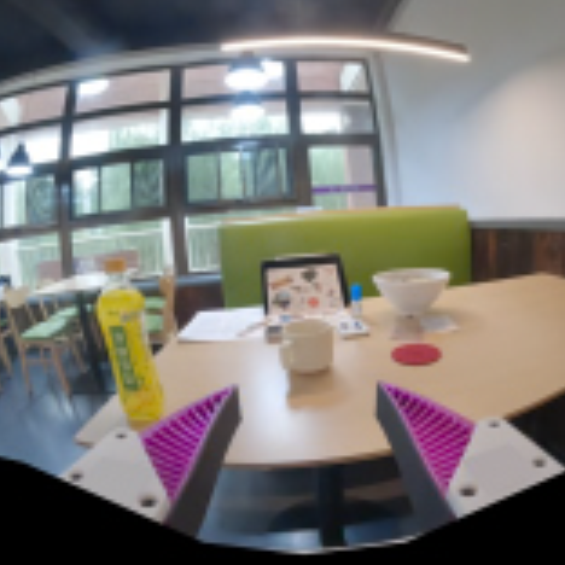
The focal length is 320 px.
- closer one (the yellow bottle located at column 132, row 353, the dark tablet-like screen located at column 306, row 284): yellow bottle
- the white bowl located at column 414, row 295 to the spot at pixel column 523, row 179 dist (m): 1.321
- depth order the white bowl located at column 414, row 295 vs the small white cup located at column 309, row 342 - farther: white bowl
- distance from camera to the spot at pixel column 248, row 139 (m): 3.230
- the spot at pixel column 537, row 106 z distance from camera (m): 1.003
